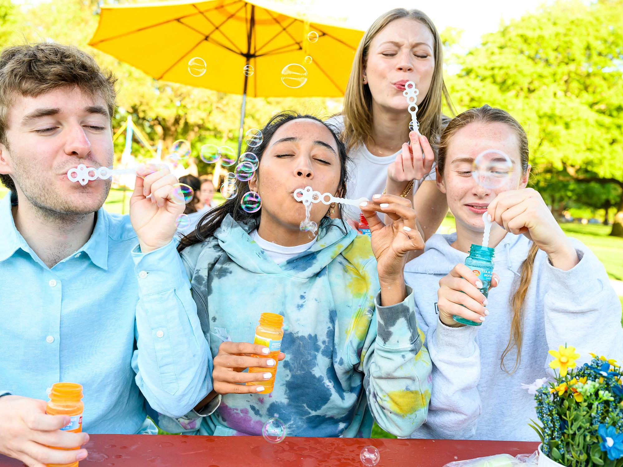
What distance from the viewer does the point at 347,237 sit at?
79.4 inches

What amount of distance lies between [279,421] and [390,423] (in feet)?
1.15

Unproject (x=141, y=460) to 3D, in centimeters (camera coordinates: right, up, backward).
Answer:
(-42, -55, -129)

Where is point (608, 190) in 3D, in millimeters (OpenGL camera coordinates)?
(15808, 2285, -28904)

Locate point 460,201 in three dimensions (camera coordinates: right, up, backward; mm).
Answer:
(548, 117, -1980)

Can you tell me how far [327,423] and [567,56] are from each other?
23446 millimetres

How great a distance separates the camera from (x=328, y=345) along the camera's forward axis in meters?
1.85

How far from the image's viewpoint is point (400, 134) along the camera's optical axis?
3.04 meters

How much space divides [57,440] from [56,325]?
1.75 feet

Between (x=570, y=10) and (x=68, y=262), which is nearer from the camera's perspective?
(x=68, y=262)

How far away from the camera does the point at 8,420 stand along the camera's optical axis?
4.00 feet

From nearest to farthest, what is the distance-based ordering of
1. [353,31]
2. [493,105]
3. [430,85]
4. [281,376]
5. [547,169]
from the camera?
[281,376] → [430,85] → [353,31] → [493,105] → [547,169]

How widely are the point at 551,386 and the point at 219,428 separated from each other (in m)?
1.09

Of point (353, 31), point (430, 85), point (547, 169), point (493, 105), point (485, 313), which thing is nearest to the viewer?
point (485, 313)

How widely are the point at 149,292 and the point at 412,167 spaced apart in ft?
3.96

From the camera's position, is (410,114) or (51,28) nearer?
(410,114)

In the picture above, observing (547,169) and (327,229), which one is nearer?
(327,229)

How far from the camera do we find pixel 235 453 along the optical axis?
1350 millimetres

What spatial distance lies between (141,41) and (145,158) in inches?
169

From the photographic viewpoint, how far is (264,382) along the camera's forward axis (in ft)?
5.22

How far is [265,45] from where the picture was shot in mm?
5368

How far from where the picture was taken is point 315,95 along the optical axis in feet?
17.6

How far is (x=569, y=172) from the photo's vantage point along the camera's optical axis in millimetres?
23087
